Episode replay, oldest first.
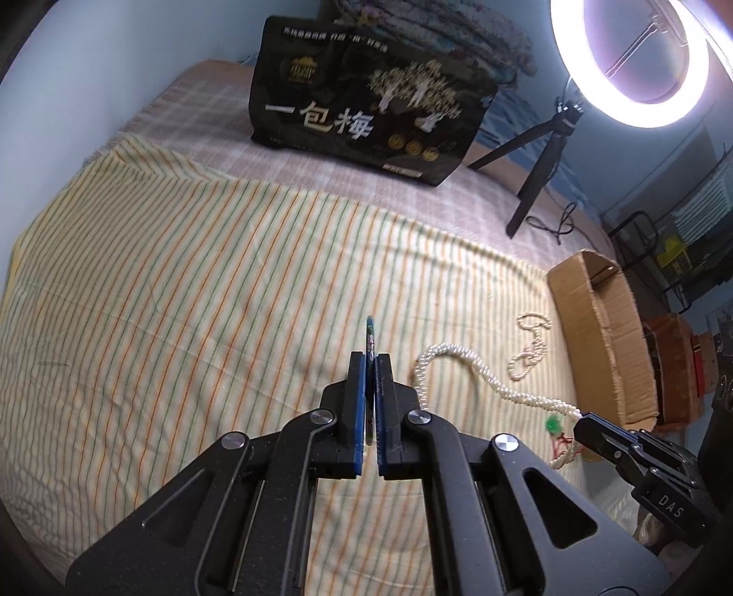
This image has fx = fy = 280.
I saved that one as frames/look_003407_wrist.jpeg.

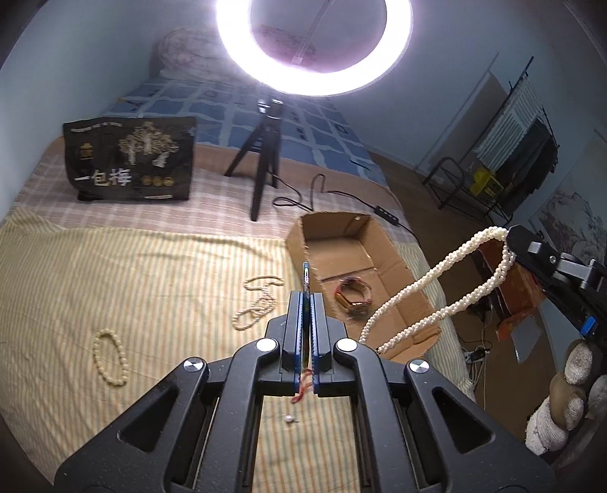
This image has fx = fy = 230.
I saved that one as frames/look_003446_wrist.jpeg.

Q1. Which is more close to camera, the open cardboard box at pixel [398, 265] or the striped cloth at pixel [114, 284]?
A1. the striped cloth

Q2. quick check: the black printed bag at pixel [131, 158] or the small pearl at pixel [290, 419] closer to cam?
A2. the small pearl

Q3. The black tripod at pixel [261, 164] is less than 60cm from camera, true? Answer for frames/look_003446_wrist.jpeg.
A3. yes

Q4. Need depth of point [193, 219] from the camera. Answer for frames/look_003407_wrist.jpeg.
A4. 19.7cm

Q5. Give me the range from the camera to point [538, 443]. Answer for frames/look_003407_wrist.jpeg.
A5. 21.1cm

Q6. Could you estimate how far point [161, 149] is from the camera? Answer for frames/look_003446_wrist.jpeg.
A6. 28.3cm

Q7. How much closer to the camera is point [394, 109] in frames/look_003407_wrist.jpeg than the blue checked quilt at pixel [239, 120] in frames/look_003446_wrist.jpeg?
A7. 41.7cm

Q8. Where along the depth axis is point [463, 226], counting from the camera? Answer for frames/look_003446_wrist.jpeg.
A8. 173.2cm

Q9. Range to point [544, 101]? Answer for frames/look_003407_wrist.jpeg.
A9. 108.9cm

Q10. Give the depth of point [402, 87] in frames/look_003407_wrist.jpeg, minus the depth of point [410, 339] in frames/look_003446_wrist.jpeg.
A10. -12.6cm

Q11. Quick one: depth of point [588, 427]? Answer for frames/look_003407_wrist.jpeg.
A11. 12.2cm

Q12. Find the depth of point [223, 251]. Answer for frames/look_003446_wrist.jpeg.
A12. 33.0cm

